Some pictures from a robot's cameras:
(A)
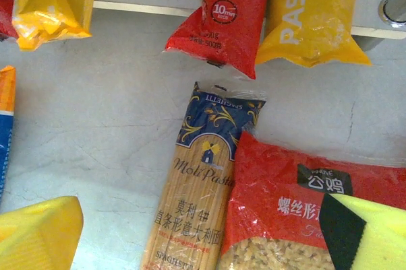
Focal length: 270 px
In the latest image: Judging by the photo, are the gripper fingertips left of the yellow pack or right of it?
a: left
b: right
b: right
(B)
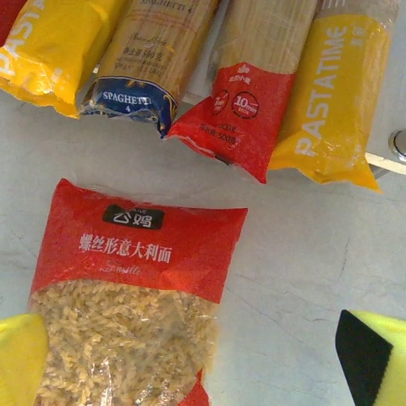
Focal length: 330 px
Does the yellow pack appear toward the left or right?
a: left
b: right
a: left
